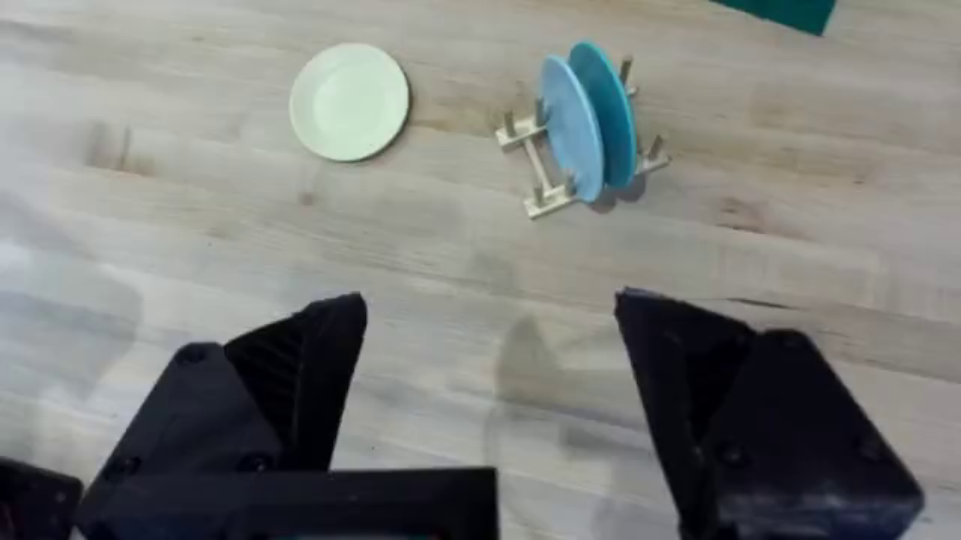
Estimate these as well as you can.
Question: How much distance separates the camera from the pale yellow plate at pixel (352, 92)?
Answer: approximately 51.6 centimeters

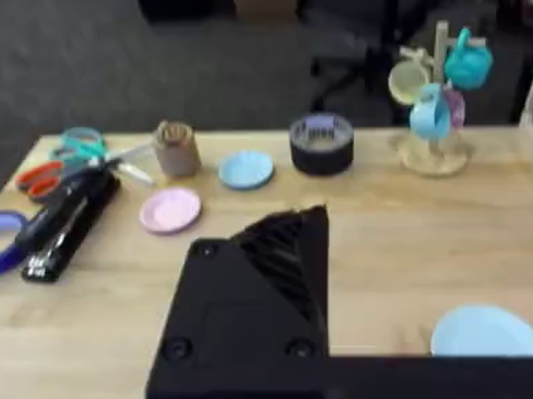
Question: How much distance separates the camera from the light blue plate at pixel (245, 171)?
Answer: approximately 73.3 centimeters

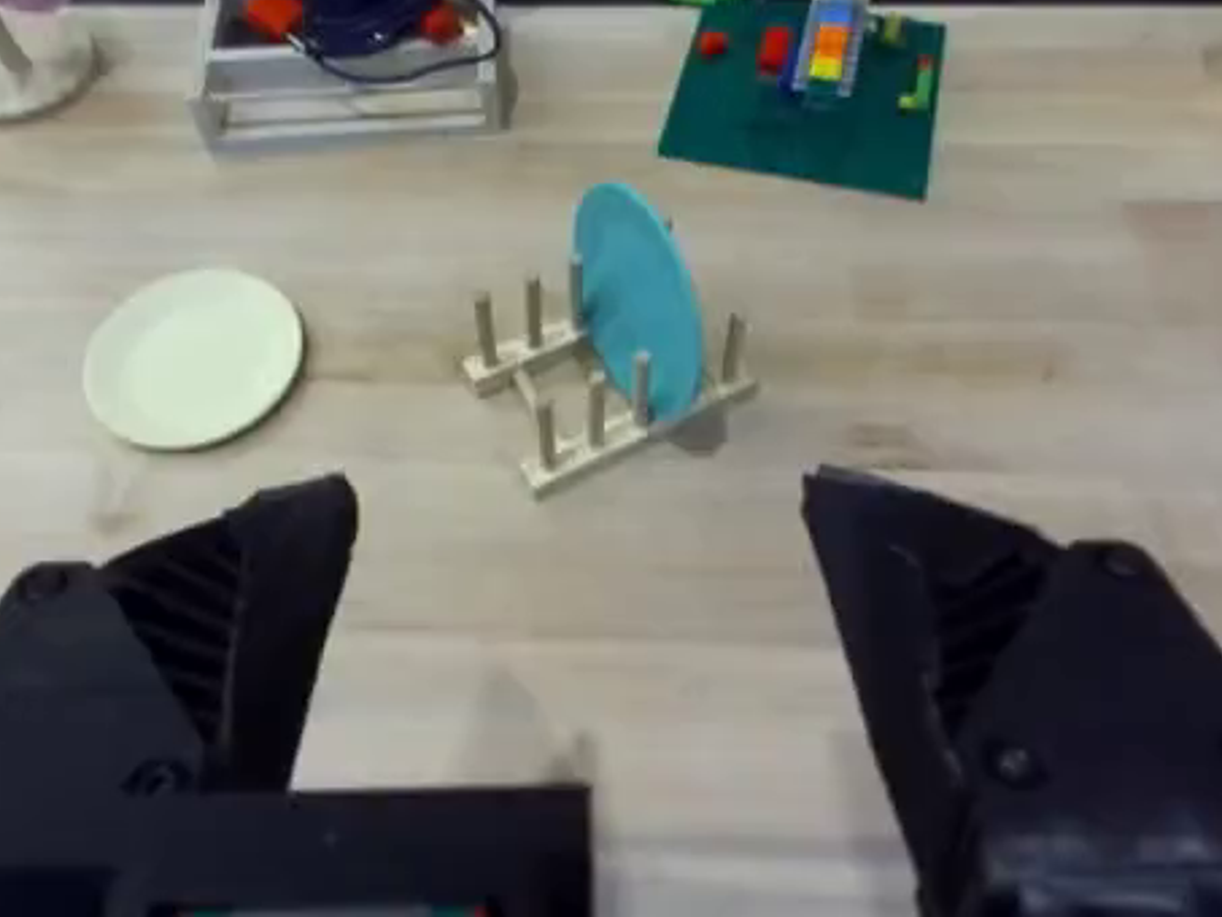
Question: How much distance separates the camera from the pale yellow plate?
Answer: approximately 52.5 centimeters

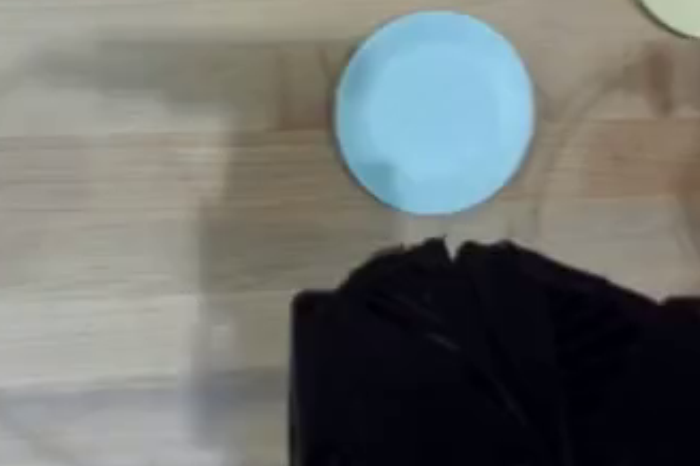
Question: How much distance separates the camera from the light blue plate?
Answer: approximately 44.2 centimeters

